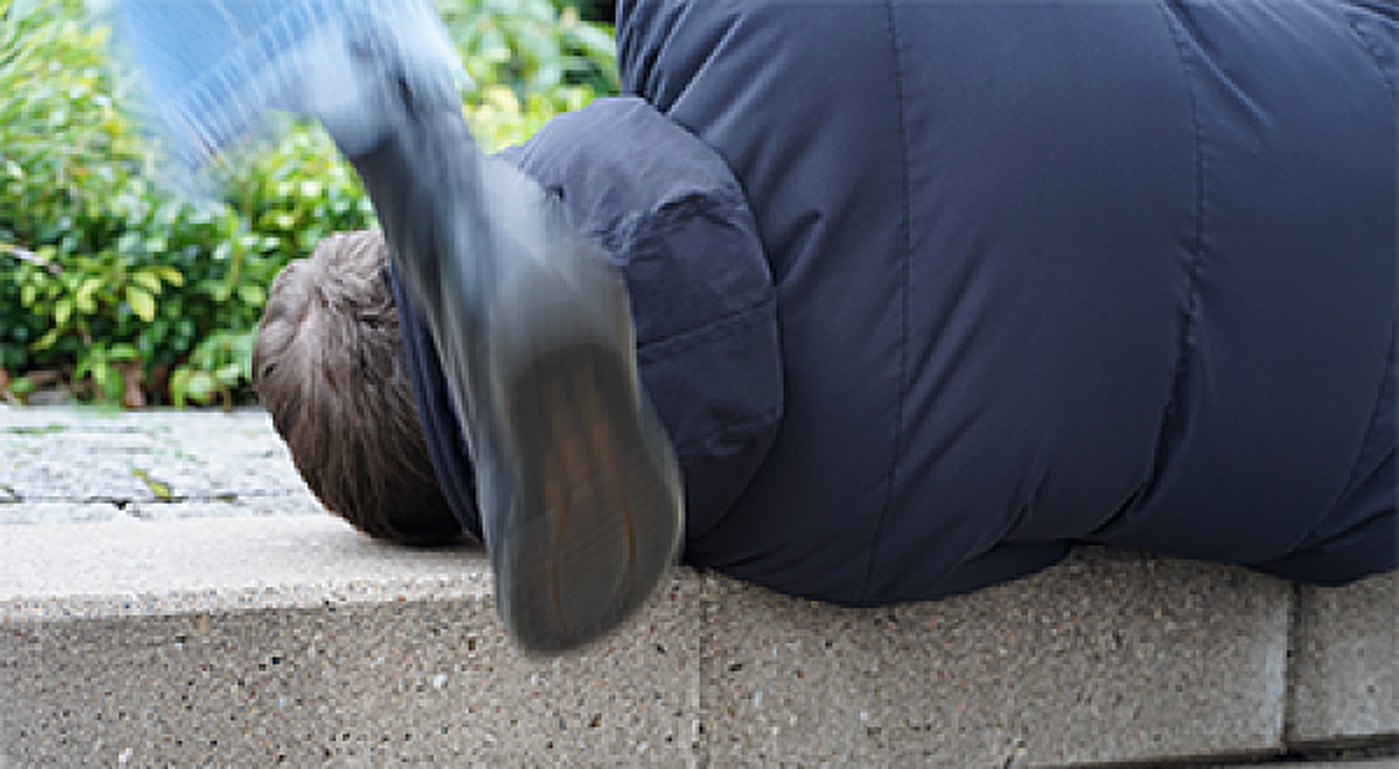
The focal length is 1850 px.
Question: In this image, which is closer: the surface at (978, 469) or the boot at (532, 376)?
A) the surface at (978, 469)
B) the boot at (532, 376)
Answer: B)

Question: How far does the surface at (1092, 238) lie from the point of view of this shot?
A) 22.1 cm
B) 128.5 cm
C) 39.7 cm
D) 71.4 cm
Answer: B)

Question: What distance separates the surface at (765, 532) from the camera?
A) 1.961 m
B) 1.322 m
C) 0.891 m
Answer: B)

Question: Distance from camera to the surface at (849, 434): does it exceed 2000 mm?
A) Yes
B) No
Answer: B)

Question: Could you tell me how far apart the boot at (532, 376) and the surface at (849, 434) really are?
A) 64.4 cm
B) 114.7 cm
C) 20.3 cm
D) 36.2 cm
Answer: D)

